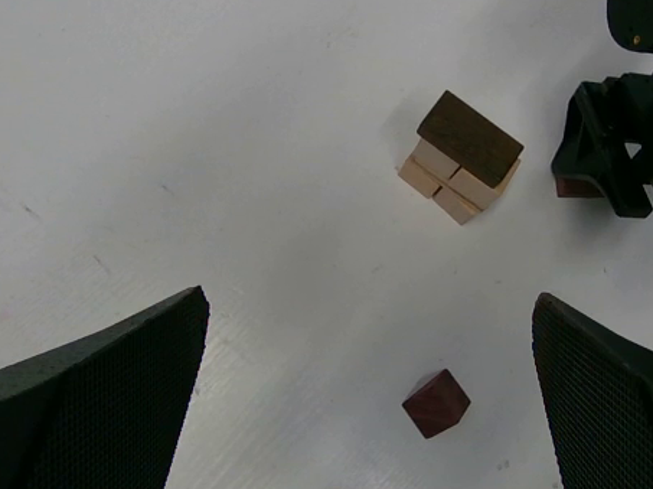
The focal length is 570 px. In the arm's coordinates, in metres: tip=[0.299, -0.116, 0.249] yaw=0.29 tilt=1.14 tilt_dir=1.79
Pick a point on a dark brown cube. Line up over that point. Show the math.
Dark brown cube: pixel (437, 406)
Spot straight below the gripper: (320, 351)
Offset right in the picture: about 0.078 m
Offset up in the picture: about -0.035 m
Picture right, in the arm's axes = (cos(yaw), sin(yaw)) = (cos(0.29), sin(0.29)) = (0.958, 0.286)
Picture up, in the arm's axes = (-sin(yaw), cos(yaw)) = (-0.286, 0.958)
Move = offset right * picture right + offset up * picture up = 0.078 * (0.958, 0.286) + (-0.035) * (-0.286, 0.958) = (0.085, -0.011) m
Goal = tip + move = (0.299, -0.116) + (0.085, -0.011) = (0.384, -0.127) m
Distance to move = sqrt(0.085^2 + (-0.011)^2) = 0.086 m
Lined up already (within 0.02 m)? 0.086 >= 0.02, so no
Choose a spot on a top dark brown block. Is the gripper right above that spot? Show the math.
Top dark brown block: pixel (453, 127)
Spot straight below the gripper: (320, 351)
Offset right in the picture: about 0.069 m
Offset up in the picture: about 0.131 m
Picture right, in the arm's axes = (cos(yaw), sin(yaw)) = (cos(0.29), sin(0.29)) = (0.958, 0.286)
Picture up, in the arm's axes = (-sin(yaw), cos(yaw)) = (-0.286, 0.958)
Move = offset right * picture right + offset up * picture up = 0.069 * (0.958, 0.286) + 0.131 * (-0.286, 0.958) = (0.029, 0.145) m
Goal = tip + move = (0.299, -0.116) + (0.029, 0.145) = (0.328, 0.029) m
Distance to move = sqrt(0.029^2 + 0.145^2) = 0.148 m
Lined up (within 0.02 m)? 0.148 >= 0.02, so no
